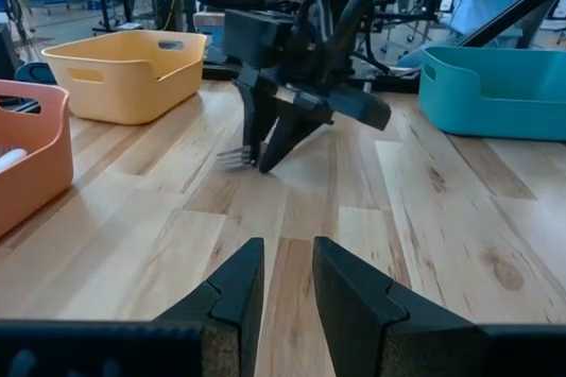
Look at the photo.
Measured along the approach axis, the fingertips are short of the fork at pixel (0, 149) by 215 millimetres.
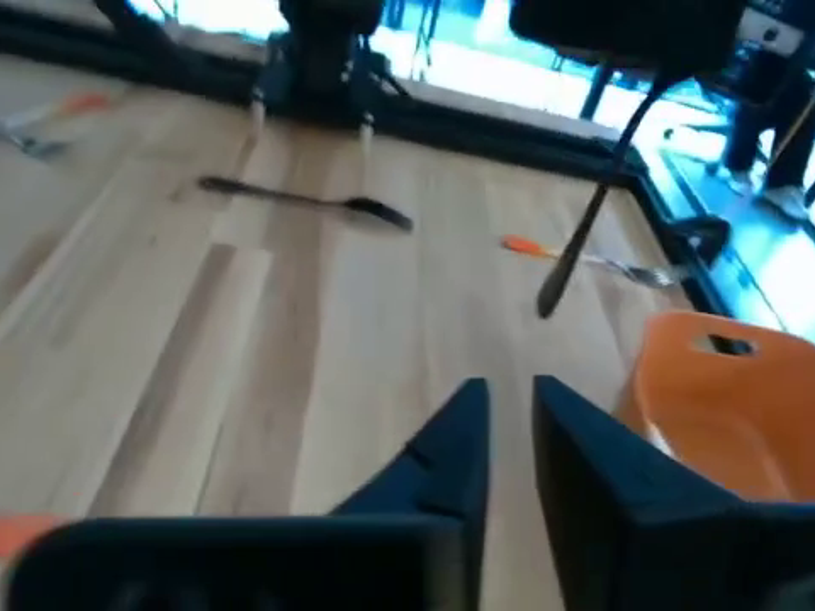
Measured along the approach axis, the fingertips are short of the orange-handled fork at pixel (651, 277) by 400 millimetres.
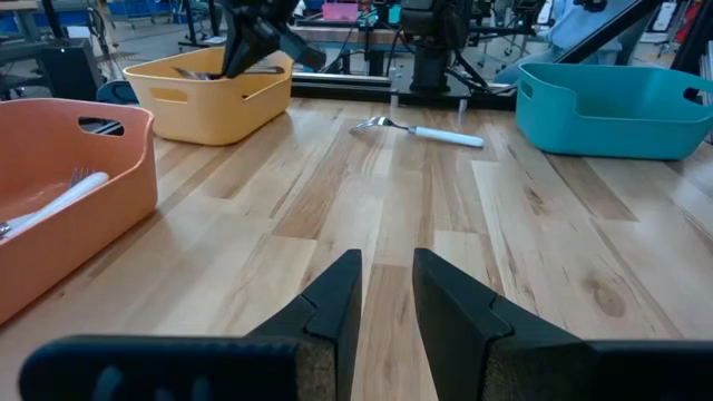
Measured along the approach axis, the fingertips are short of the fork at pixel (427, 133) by 362 millimetres.
